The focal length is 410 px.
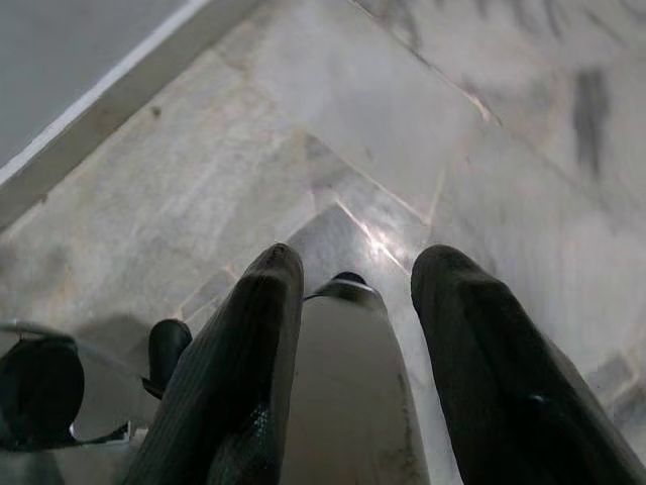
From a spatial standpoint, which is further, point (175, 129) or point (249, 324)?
point (175, 129)

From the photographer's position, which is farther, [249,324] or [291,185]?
[291,185]

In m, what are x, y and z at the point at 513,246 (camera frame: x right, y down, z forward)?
(0.290, 0.011, 0.621)

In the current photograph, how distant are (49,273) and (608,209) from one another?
2.905 feet

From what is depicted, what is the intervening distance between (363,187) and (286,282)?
57.5cm

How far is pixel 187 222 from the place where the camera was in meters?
0.656

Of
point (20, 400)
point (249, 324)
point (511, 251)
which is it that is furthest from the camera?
point (511, 251)

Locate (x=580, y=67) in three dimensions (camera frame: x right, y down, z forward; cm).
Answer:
(40.2, -26.8, 63.4)

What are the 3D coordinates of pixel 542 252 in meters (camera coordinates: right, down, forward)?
(0.333, 0.020, 0.618)

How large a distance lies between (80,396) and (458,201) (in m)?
0.538

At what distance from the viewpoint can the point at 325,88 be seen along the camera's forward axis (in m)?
0.656

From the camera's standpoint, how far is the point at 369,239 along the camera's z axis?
0.635 meters

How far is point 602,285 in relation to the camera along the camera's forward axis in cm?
61.0

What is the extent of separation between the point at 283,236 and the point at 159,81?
1.046ft

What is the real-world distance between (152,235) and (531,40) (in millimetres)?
678

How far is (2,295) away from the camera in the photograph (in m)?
0.665

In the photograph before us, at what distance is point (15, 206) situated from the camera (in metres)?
0.646

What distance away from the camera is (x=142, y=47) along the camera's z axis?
0.585 m

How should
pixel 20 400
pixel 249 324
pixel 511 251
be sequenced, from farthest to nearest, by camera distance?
pixel 511 251, pixel 20 400, pixel 249 324

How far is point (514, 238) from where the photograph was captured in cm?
62.1

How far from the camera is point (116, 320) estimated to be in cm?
65.1

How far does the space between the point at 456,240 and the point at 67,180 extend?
63.6 cm

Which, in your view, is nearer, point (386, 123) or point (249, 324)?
point (249, 324)
